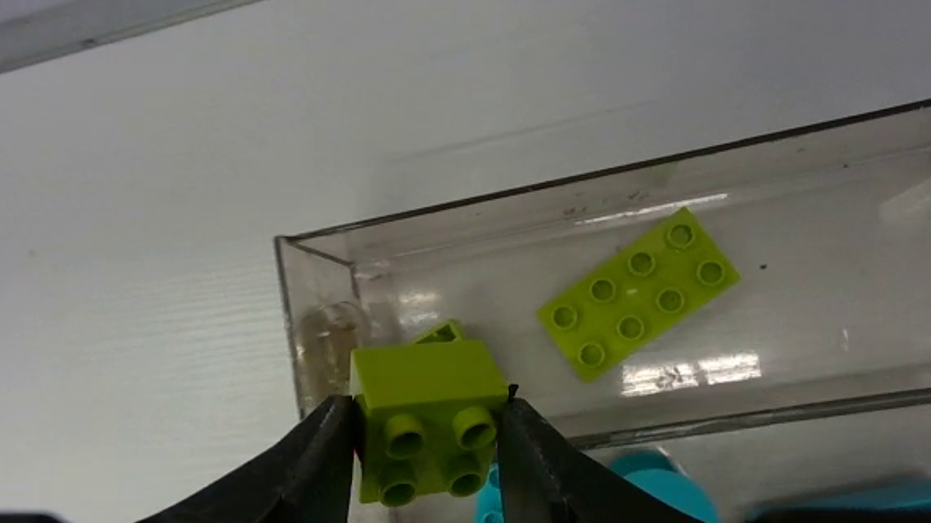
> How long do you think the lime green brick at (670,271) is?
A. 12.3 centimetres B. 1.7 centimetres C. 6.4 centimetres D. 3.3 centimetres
C. 6.4 centimetres
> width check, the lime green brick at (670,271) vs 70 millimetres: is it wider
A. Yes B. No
B. No
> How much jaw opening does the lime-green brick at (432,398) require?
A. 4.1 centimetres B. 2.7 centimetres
B. 2.7 centimetres
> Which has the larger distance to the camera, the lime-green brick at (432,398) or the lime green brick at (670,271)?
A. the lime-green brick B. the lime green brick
B. the lime green brick
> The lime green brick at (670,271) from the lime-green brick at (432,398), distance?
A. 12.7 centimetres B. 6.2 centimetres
A. 12.7 centimetres
